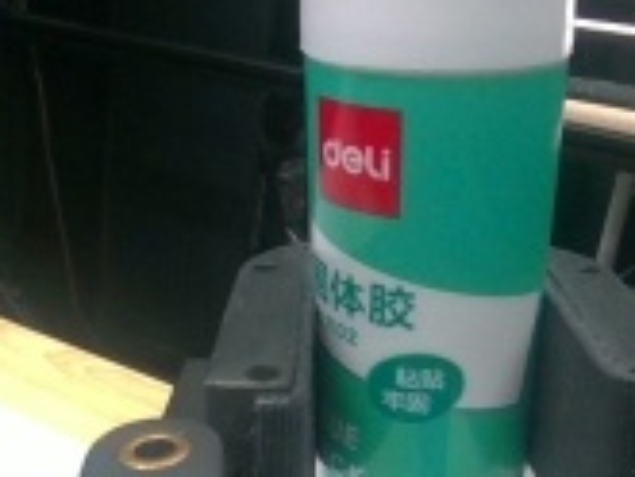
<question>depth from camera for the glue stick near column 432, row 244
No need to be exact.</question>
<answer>Around 8 cm.</answer>
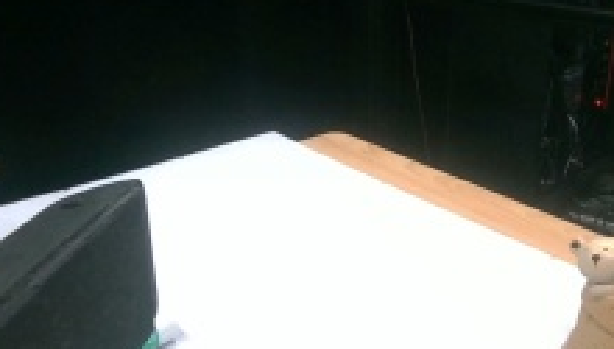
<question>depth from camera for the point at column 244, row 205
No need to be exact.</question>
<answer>Around 58 cm.</answer>
